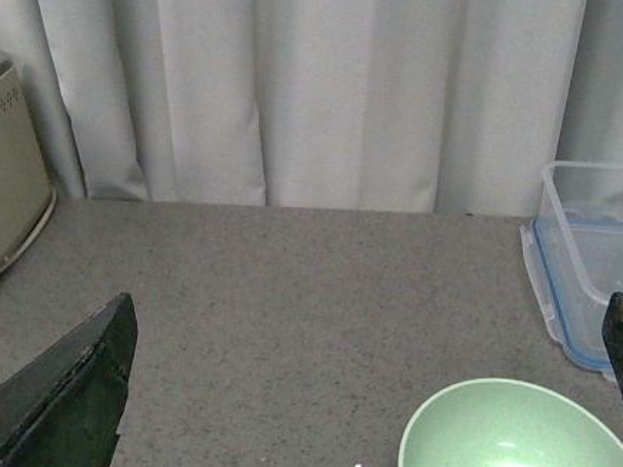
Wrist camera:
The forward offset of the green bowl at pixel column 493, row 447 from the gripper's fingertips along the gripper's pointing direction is 15.7 cm.
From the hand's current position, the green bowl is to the right.
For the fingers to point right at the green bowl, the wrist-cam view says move down.
